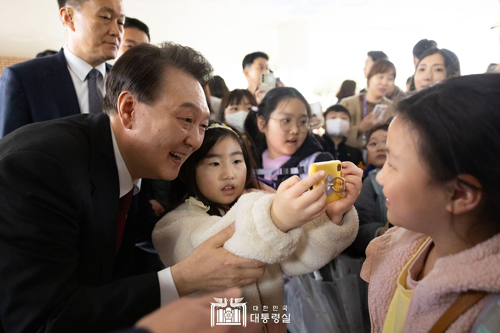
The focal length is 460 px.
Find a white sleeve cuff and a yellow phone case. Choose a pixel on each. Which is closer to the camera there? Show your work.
White sleeve cuff: at (166, 287), depth ≈ 118.5 cm
Yellow phone case: at (330, 178), depth ≈ 101.9 cm
Depths: 101.9 < 118.5
Closer to the camera: yellow phone case
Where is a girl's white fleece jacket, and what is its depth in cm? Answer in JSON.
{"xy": [257, 242], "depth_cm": 106.7}
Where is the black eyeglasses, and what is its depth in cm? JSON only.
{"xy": [291, 123], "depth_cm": 154.7}
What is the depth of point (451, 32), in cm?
123.4
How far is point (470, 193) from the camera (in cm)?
86.8
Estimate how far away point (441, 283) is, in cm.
90.4
